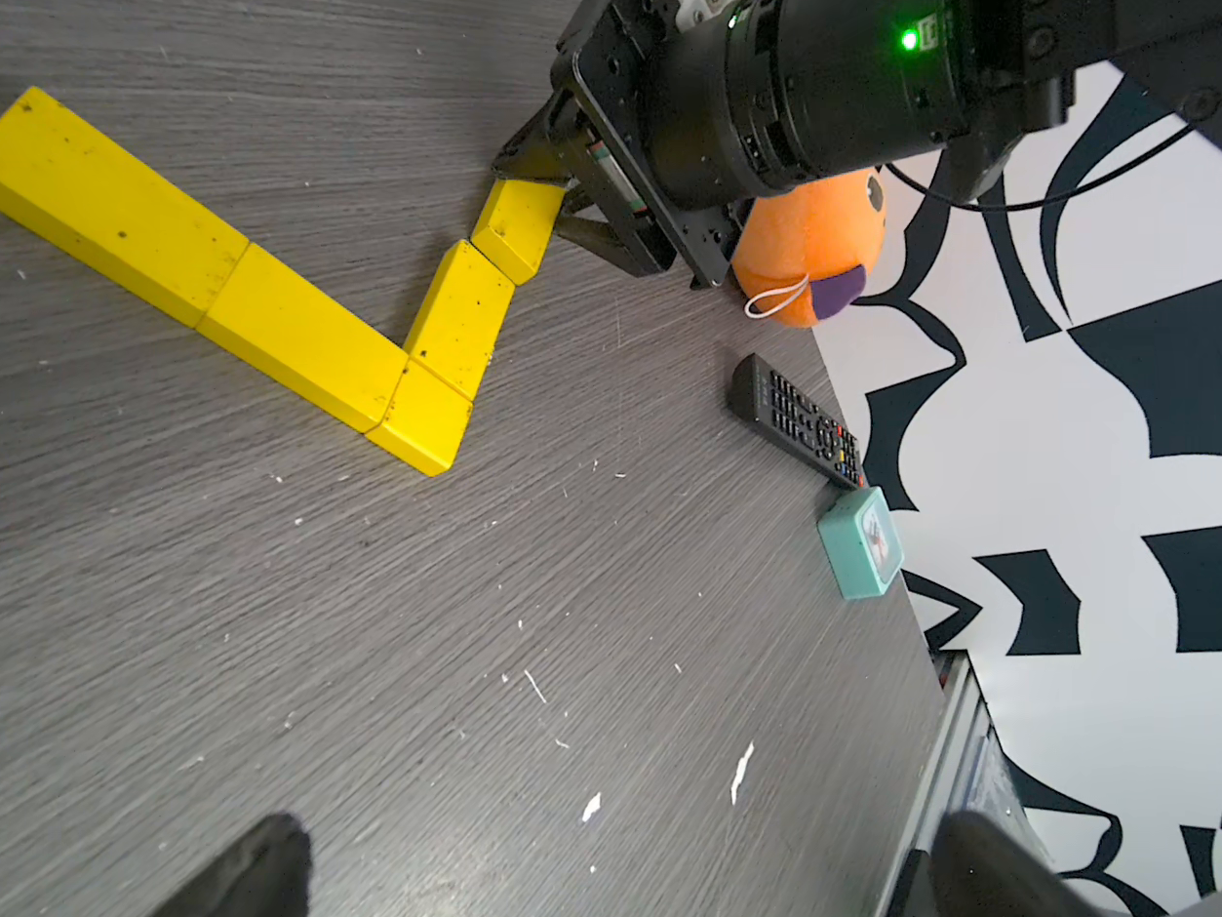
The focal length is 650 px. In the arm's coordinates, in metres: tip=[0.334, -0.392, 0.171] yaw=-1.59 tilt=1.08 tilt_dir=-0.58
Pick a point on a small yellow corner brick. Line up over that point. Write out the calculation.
Small yellow corner brick: at (423, 418)
Going straight down, the gripper lands at: (251, 805)
Gap right in the picture ≈ 0.031 m
Gap up in the picture ≈ 0.123 m
Picture right, in the arm's axes = (cos(yaw), sin(yaw)) = (cos(-1.59), sin(-1.59)) = (-0.019, -1.000)
Picture up, in the arm's axes = (-sin(yaw), cos(yaw)) = (1.000, -0.019)
Move = gap right * picture right + gap up * picture up = 0.031 * (-0.019, -1.000) + 0.123 * (1.000, -0.019) = (0.122, -0.033) m
Goal = tip + move = (0.334, -0.392) + (0.122, -0.033) = (0.456, -0.425) m
Length of the move = sqrt(0.122^2 + (-0.033)^2) = 0.126 m
Lined up already (within 0.02 m)? 0.126 >= 0.02, so no
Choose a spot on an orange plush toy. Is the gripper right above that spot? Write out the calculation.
Orange plush toy: at (808, 247)
Going straight down, the gripper lands at: (251, 805)
Gap right in the picture ≈ 0.226 m
Gap up in the picture ≈ 0.271 m
Picture right, in the arm's axes = (cos(yaw), sin(yaw)) = (cos(-1.59), sin(-1.59)) = (-0.019, -1.000)
Picture up, in the arm's axes = (-sin(yaw), cos(yaw)) = (1.000, -0.019)
Move = gap right * picture right + gap up * picture up = 0.226 * (-0.019, -1.000) + 0.271 * (1.000, -0.019) = (0.267, -0.231) m
Goal = tip + move = (0.334, -0.392) + (0.267, -0.231) = (0.601, -0.623) m
Length of the move = sqrt(0.267^2 + (-0.231)^2) = 0.353 m
Lined up (within 0.02 m)? 0.353 >= 0.02, so no
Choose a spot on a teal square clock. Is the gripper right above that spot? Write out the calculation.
Teal square clock: at (860, 541)
Going straight down, the gripper lands at: (251, 805)
Gap right in the picture ≈ 0.365 m
Gap up in the picture ≈ 0.145 m
Picture right, in the arm's axes = (cos(yaw), sin(yaw)) = (cos(-1.59), sin(-1.59)) = (-0.019, -1.000)
Picture up, in the arm's axes = (-sin(yaw), cos(yaw)) = (1.000, -0.019)
Move = gap right * picture right + gap up * picture up = 0.365 * (-0.019, -1.000) + 0.145 * (1.000, -0.019) = (0.138, -0.368) m
Goal = tip + move = (0.334, -0.392) + (0.138, -0.368) = (0.472, -0.760) m
Length of the move = sqrt(0.138^2 + (-0.368)^2) = 0.393 m
Lined up (within 0.02 m)? 0.393 >= 0.02, so no
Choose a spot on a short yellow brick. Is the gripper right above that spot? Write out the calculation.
Short yellow brick: at (460, 318)
Going straight down, the gripper lands at: (251, 805)
Gap right in the picture ≈ 0.042 m
Gap up in the picture ≈ 0.168 m
Picture right, in the arm's axes = (cos(yaw), sin(yaw)) = (cos(-1.59), sin(-1.59)) = (-0.019, -1.000)
Picture up, in the arm's axes = (-sin(yaw), cos(yaw)) = (1.000, -0.019)
Move = gap right * picture right + gap up * picture up = 0.042 * (-0.019, -1.000) + 0.168 * (1.000, -0.019) = (0.167, -0.045) m
Goal = tip + move = (0.334, -0.392) + (0.167, -0.045) = (0.501, -0.437) m
Length of the move = sqrt(0.167^2 + (-0.045)^2) = 0.173 m
Lined up (within 0.02 m)? 0.173 >= 0.02, so no
